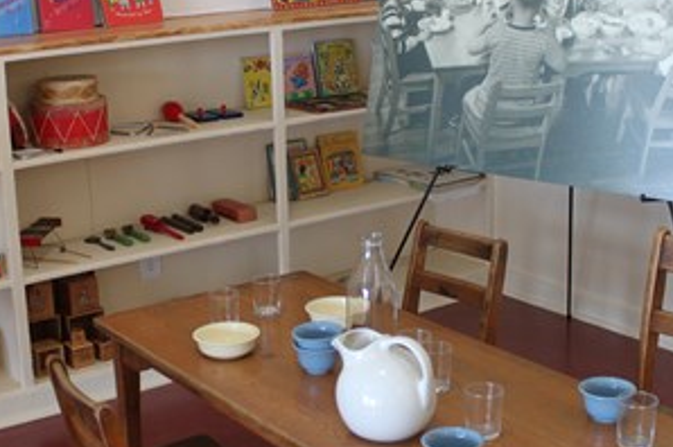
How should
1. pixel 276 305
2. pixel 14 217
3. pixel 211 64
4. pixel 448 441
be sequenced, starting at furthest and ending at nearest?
pixel 211 64, pixel 14 217, pixel 276 305, pixel 448 441

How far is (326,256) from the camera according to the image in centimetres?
497

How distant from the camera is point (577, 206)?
187 inches

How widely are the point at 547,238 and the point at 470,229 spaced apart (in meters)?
0.40

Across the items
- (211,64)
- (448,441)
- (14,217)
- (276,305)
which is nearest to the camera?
(448,441)

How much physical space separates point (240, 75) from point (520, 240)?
1.33 m

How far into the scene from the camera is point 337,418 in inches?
94.7

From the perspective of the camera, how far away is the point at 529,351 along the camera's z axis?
447 centimetres

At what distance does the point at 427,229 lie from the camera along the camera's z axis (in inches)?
129

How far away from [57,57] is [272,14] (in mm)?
785

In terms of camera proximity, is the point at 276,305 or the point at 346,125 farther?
the point at 346,125

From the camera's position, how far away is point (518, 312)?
4883mm

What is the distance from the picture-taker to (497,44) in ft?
12.7

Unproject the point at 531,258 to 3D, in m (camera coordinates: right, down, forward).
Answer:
(0.78, 0.14, 4.98)

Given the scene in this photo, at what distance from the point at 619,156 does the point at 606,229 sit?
1064 millimetres

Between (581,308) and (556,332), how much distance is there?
20 cm

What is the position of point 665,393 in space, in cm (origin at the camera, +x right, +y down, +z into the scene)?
(107, 56, 405)

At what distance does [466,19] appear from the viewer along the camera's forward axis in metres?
3.95

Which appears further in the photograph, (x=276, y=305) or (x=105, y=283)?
(x=105, y=283)

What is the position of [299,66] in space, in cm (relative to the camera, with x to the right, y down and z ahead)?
(-14, -60, 471)

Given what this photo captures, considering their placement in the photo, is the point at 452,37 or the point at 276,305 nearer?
the point at 276,305

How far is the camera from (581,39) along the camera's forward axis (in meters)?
3.70

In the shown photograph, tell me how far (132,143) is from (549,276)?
5.99 feet
